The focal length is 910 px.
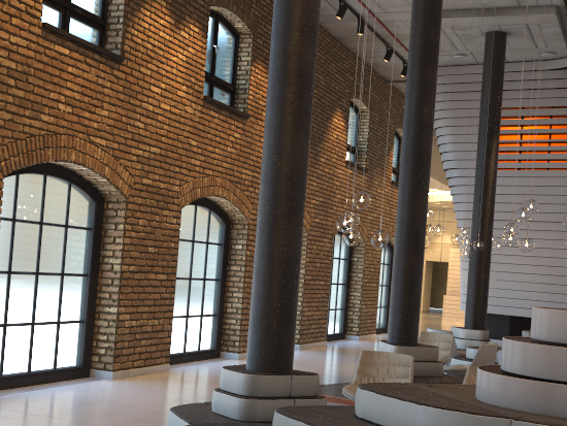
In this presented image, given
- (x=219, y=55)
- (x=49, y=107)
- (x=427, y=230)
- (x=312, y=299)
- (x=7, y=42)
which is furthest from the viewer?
(x=312, y=299)

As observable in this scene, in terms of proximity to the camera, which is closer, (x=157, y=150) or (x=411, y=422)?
(x=411, y=422)

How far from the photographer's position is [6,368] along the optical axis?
9.66m

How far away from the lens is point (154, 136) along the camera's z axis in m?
11.7

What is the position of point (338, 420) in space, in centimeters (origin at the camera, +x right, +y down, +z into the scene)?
(30, 114, 496)

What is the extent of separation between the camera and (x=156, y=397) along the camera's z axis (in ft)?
32.5

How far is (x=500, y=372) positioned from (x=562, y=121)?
1477cm

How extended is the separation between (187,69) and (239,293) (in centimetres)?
394

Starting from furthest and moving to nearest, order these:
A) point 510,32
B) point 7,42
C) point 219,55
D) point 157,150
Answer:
point 510,32
point 219,55
point 157,150
point 7,42

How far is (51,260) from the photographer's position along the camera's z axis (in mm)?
10333

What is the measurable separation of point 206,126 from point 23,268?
162 inches

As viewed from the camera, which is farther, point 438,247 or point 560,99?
point 438,247

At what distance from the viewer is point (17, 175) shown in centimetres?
968

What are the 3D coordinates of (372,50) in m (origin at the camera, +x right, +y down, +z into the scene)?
(1.83, -3.35, 18.98)

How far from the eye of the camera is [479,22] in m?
15.3

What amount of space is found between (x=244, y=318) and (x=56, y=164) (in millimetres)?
5340

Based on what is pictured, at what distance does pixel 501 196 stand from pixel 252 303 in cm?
1312

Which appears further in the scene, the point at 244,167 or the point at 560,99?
the point at 560,99

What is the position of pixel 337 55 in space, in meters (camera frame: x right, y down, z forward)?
(1.07, -3.14, 18.36)

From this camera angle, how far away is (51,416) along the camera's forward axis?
8254 mm

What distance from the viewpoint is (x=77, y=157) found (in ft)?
33.1

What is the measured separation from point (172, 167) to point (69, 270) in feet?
7.32

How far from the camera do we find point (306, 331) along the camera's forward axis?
1747cm
